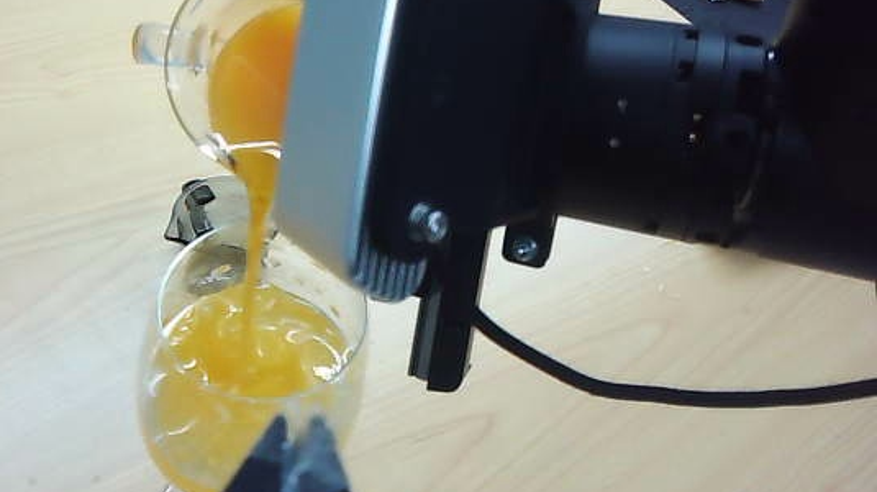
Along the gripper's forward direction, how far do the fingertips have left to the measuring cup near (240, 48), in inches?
About 5.1 in, forward only.
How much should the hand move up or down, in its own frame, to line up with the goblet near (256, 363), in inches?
Move the gripper 3.9 in down.
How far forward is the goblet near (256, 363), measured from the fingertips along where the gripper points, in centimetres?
11.4 cm forward.
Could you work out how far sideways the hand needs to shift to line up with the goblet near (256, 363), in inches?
My estimate is 1.1 in to the left.
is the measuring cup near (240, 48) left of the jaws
yep
